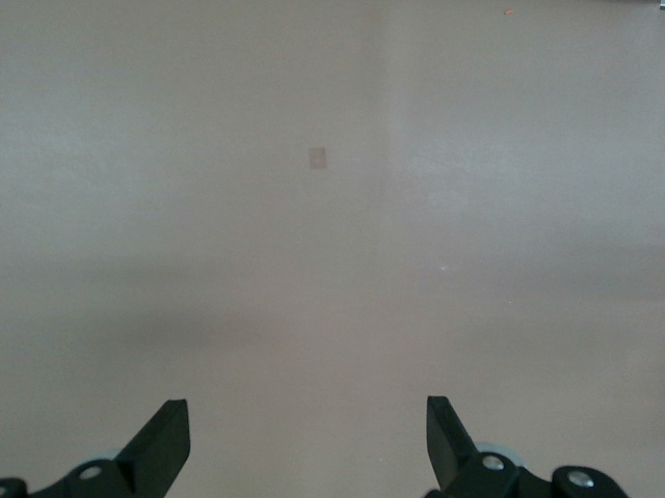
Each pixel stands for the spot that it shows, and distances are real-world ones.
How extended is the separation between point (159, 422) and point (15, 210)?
576 mm

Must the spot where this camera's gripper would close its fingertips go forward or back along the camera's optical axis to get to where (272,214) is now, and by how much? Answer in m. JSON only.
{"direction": "forward", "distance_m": 0.409}

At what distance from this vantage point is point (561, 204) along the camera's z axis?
0.599 meters

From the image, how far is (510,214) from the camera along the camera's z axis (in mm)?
596

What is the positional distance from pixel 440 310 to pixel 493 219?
6.18 inches

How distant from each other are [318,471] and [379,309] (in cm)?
27.6

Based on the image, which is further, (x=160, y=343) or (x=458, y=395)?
(x=458, y=395)

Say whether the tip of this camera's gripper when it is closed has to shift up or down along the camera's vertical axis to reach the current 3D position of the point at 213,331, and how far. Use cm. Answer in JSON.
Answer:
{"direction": "down", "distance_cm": 5.2}

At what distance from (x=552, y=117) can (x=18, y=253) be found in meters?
0.783

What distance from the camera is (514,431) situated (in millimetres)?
641

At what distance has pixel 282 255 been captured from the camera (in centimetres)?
58.2

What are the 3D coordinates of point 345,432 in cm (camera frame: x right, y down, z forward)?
(1.5, 27.8, 62.3)

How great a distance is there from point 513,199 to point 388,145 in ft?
0.670

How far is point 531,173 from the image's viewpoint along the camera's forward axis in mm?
590

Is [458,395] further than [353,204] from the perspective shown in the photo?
Yes

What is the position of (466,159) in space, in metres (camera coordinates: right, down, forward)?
(0.189, -0.137, 0.581)

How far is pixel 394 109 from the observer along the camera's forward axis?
1.856 ft

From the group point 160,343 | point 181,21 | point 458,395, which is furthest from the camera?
point 458,395

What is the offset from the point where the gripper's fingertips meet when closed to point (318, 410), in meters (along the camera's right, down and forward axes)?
(-0.016, 0.178, 0.451)

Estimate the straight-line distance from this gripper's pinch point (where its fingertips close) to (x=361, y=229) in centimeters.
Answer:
43.4

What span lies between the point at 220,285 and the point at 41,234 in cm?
25.5

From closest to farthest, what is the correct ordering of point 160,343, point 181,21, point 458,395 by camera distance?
point 181,21 < point 160,343 < point 458,395

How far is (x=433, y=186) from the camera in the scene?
58.3 cm

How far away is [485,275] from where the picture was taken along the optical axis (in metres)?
0.606

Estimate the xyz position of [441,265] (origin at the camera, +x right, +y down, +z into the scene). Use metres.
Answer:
(0.157, 0.017, 0.599)

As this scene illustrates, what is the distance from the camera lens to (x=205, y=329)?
588mm
